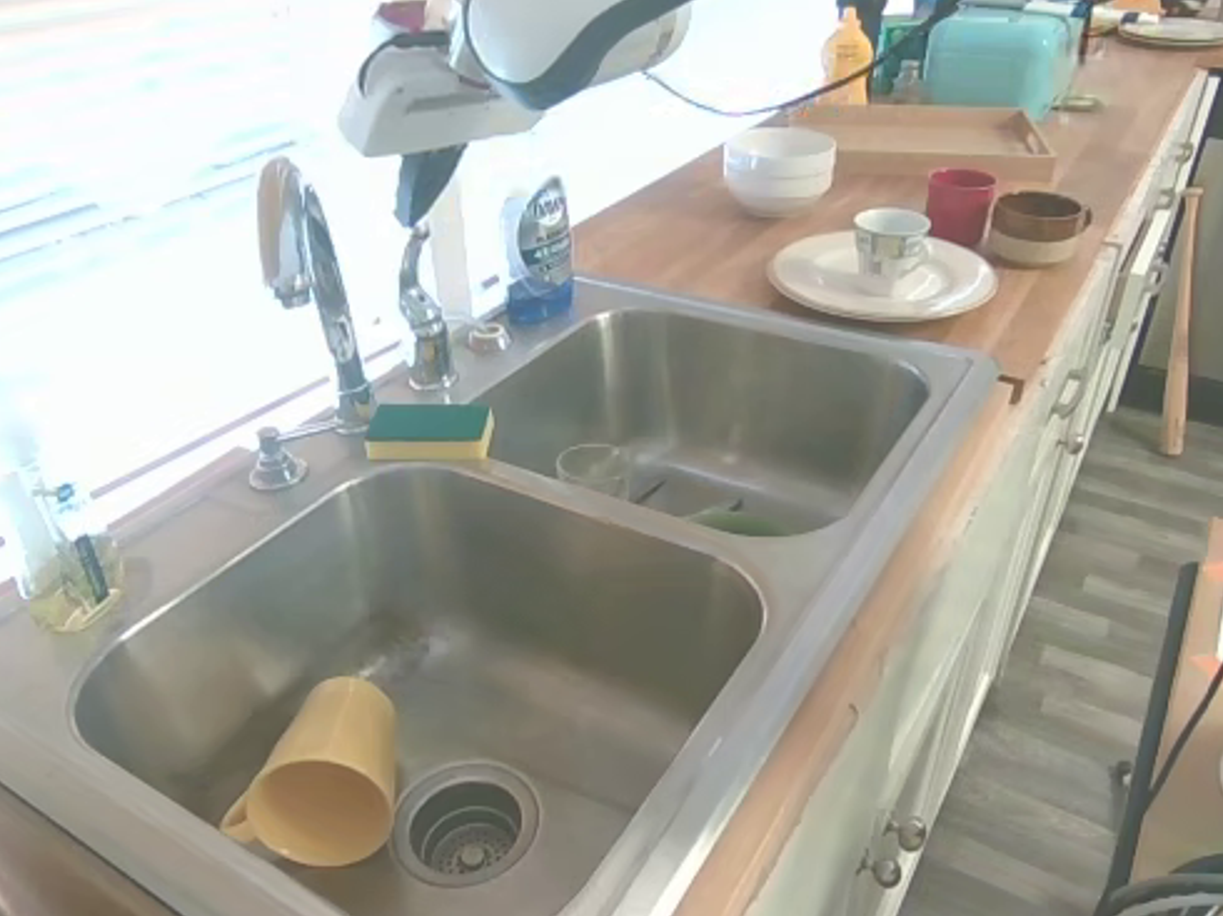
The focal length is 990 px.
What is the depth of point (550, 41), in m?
0.585
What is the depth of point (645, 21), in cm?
57.0
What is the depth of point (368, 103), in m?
0.710
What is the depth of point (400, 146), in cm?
75.7
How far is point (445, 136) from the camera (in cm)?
78.6
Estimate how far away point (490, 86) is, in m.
0.754
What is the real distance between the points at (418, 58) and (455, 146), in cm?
11.0
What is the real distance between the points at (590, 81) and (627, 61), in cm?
4.6
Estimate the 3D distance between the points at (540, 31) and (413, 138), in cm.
20.9
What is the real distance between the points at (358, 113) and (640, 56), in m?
0.215
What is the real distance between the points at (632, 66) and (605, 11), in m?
0.082
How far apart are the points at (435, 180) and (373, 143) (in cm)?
11.0
